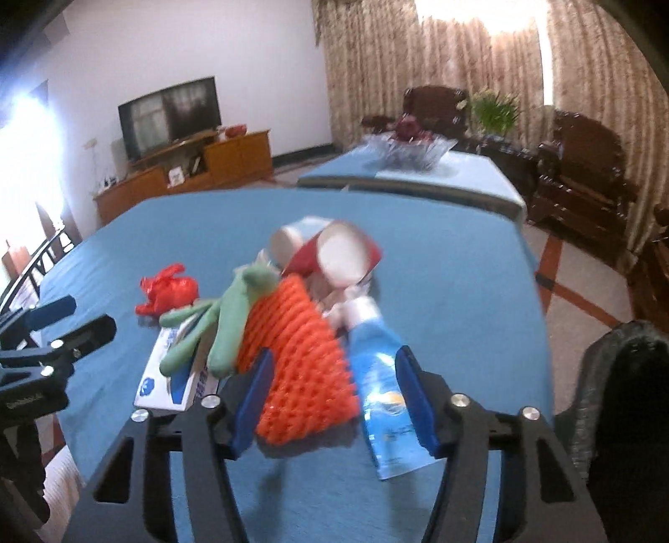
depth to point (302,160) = 135.8 inches
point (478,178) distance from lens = 22.5 inches
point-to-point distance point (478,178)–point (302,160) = 133.0 inches
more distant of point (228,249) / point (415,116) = Point (415,116)
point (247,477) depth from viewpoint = 4.8 inches
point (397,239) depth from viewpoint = 13.0 inches
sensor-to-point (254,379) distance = 3.4 inches
